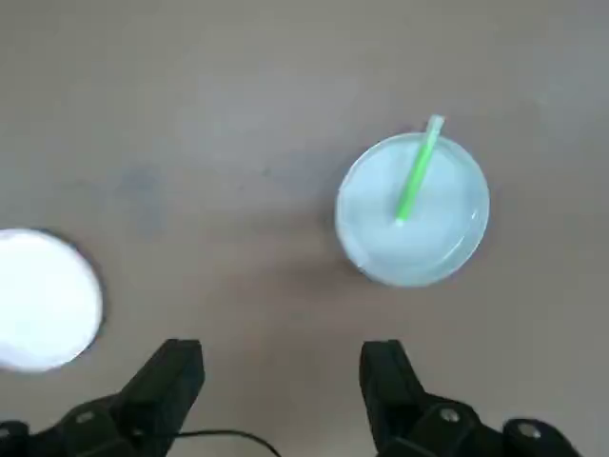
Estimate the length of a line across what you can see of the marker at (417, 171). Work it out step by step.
True span ≈ 13.2 cm
Opposite edges: (398, 222), (440, 115)
Apparent span = √((440 − 398)² + (222 − 115)²) = 115 px
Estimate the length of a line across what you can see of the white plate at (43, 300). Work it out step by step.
True span ≈ 17.8 cm
Opposite edges: (52, 233), (52, 368)
Apparent span = 368 − 233 = 135 px
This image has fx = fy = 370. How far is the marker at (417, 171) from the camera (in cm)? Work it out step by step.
Distance from the camera = focal length × true span ÷ apparent span = 370 × 13.2 ÷ 115 = 42.5 cm
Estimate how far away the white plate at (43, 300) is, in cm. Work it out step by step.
Distance from the camera = focal length × true span ÷ apparent span = 370 × 17.8 ÷ 135 = 48.8 cm
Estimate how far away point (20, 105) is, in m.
0.43
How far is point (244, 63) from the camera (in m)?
0.43
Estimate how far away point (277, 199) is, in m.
0.46
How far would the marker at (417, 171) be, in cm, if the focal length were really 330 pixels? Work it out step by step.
Distance from the camera = focal length × true span ÷ apparent span = 330 × 13.2 ÷ 115 = 37.9 cm
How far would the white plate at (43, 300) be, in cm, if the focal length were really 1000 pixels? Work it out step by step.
Distance from the camera = focal length × true span ÷ apparent span = 1000 × 17.8 ÷ 135 = 131.9 cm
